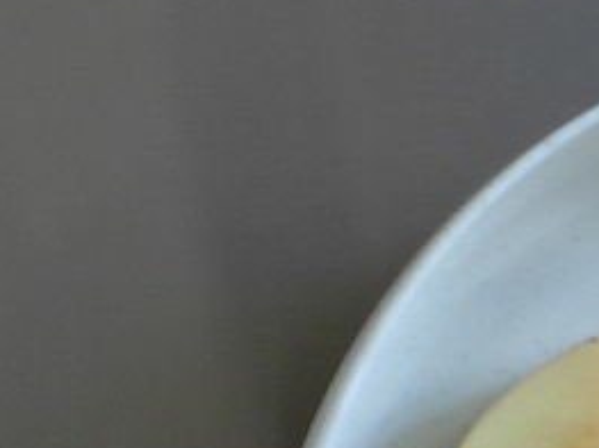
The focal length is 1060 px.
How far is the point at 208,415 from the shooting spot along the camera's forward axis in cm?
17.6

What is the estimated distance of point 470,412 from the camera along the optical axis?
0.17 m

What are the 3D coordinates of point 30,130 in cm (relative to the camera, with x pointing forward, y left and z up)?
(17.3, 4.5, 1.6)

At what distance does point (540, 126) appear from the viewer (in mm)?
185

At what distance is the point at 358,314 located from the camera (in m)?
0.18

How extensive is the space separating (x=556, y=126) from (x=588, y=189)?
0.49 inches

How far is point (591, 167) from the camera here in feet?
0.59

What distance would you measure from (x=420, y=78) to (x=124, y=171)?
53 mm

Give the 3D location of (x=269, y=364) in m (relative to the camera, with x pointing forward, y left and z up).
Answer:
(0.177, 0.005, -0.023)

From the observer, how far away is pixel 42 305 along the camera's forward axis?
17.3 centimetres

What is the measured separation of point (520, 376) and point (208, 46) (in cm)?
7.4

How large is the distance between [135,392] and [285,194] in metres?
0.04

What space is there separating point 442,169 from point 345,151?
0.055 ft

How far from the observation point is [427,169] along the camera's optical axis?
0.18 meters

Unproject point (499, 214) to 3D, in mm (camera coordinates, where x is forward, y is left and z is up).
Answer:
(176, -32, 2)

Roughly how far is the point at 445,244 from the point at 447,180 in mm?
14

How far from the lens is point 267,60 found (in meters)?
0.18

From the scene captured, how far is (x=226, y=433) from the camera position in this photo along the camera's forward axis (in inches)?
6.94
